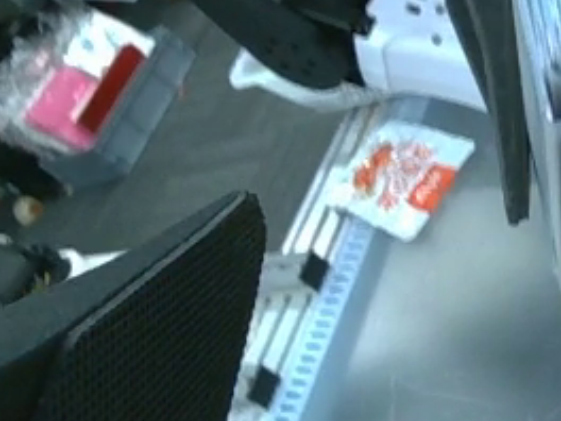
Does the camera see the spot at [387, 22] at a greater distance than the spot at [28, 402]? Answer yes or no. yes
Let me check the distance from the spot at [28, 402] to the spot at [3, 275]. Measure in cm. 96.3
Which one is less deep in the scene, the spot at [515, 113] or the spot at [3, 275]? spot at [515, 113]
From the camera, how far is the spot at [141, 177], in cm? 355.3
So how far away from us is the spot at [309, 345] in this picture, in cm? 81.7
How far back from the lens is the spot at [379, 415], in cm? 70.5
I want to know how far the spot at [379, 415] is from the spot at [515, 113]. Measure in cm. 53.3
